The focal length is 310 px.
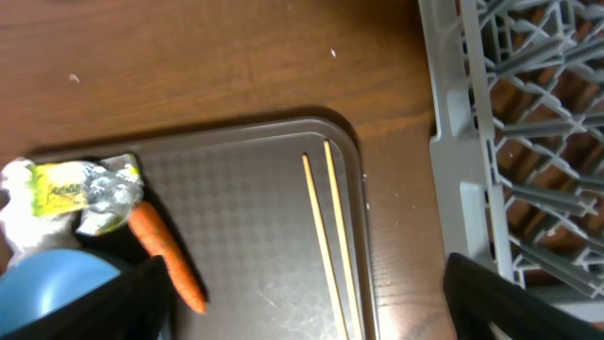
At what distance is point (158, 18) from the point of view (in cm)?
32.1

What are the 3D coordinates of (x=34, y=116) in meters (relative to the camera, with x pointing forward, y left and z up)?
(0.351, 0.306, 0.060)

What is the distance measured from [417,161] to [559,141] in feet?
0.391

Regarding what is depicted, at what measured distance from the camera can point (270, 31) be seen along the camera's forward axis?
30.5 centimetres

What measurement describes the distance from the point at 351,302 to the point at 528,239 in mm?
175

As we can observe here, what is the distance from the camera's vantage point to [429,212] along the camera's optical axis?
0.295m

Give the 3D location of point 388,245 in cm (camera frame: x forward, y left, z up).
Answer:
(30.3, -8.8, -7.6)

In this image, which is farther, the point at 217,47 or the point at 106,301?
the point at 217,47

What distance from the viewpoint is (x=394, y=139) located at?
0.295 m

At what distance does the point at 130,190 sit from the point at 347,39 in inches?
10.63

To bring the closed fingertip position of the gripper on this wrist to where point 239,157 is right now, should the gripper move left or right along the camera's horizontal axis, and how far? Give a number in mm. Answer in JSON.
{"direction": "left", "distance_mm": 62}

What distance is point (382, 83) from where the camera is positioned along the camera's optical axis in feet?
0.962

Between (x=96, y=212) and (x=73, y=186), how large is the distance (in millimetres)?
45

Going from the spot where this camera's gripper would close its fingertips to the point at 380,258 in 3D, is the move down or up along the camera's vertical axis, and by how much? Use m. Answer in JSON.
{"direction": "down", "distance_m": 0.054}

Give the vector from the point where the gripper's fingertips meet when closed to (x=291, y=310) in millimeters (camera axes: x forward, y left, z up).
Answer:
(224, 8, -113)

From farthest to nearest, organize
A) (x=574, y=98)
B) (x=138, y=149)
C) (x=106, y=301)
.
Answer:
(x=138, y=149) > (x=574, y=98) > (x=106, y=301)

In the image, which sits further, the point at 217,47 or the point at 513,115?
the point at 217,47

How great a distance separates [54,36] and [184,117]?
181mm

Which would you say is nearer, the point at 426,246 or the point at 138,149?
the point at 426,246

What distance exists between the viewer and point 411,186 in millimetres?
296

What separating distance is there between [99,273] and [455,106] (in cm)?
40.0

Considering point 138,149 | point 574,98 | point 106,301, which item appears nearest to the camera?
point 106,301

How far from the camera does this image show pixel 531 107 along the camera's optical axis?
0.874 feet

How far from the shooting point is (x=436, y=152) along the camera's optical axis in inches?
10.81

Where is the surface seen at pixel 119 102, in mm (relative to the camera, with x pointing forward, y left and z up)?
(334, 198, 73)

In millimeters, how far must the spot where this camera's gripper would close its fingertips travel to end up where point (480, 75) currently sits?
171

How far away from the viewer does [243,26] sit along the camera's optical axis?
0.309 m
